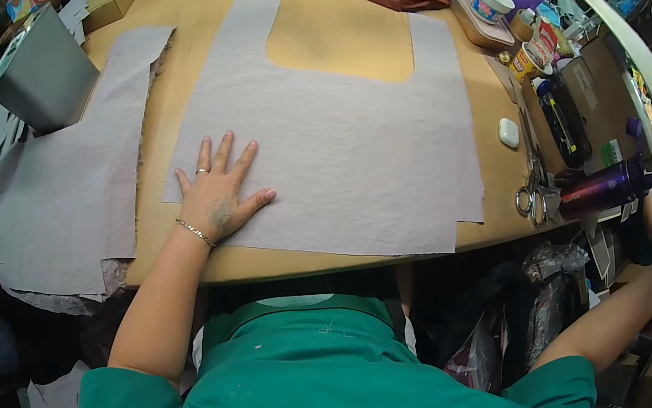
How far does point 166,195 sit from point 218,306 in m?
0.188

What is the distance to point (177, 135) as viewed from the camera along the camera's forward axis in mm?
352

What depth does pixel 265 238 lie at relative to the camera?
0.329 m

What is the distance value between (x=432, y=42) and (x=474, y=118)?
0.635ft

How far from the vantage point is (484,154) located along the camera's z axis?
1.288 ft

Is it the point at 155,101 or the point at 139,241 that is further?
the point at 155,101

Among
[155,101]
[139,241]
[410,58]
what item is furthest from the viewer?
[410,58]

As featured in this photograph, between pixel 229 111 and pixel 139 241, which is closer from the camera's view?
pixel 139 241

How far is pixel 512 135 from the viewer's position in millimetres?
397

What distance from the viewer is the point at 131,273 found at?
0.298m

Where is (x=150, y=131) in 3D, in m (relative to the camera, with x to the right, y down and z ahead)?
(-0.274, -0.113, 0.346)

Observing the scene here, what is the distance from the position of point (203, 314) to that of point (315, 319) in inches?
8.40

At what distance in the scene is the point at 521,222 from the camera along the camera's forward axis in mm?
371

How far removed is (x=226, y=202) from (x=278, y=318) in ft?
0.503

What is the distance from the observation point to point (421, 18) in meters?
0.471

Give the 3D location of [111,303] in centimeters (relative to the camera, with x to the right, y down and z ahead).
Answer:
(-39.1, 17.5, 34.9)

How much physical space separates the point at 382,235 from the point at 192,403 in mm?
287

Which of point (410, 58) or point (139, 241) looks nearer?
point (139, 241)

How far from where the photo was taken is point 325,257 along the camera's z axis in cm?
33.1

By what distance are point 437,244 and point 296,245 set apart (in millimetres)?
192

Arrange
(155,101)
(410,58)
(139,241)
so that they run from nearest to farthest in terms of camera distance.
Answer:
1. (139,241)
2. (155,101)
3. (410,58)

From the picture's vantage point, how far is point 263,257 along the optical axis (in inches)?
12.75

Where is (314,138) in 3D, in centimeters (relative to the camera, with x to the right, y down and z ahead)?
(-1.6, -9.0, 36.9)
